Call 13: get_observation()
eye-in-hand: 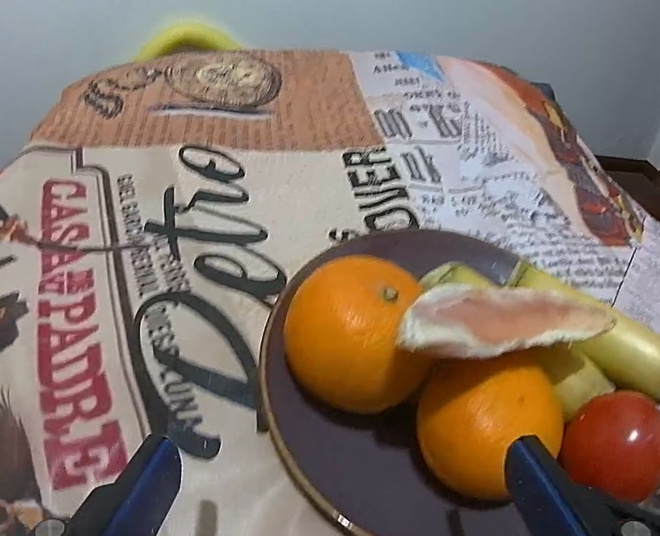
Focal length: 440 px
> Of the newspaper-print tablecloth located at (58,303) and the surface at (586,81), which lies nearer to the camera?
newspaper-print tablecloth located at (58,303)
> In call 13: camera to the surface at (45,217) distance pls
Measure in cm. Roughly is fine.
27
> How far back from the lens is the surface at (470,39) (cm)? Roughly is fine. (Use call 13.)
124
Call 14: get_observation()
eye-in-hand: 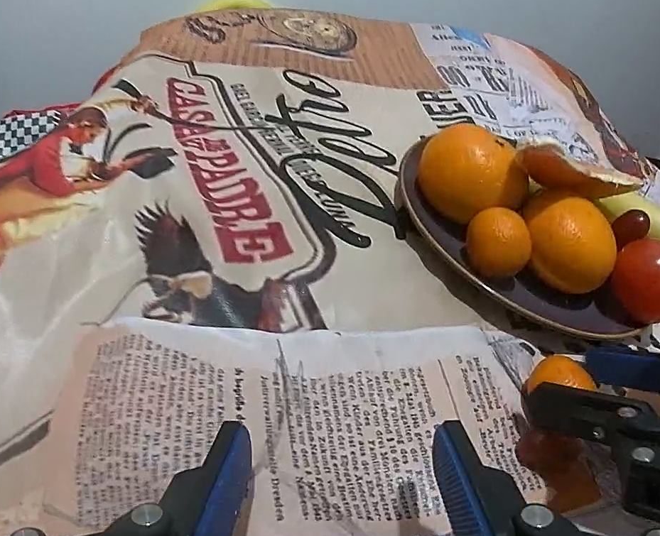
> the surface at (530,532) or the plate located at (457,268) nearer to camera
surface at (530,532)
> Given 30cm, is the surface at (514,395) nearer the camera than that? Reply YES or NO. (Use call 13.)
YES
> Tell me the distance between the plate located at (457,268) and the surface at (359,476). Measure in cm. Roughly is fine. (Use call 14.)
11
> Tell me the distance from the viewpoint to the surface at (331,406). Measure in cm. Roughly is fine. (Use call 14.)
17
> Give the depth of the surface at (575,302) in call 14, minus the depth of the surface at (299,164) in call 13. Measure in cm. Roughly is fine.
-14
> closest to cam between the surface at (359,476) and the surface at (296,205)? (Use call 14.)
surface at (359,476)
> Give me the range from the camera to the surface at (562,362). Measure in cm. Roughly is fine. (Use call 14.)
17
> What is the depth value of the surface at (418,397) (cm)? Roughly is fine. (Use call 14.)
18
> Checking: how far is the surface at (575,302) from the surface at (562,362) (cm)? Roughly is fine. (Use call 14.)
8
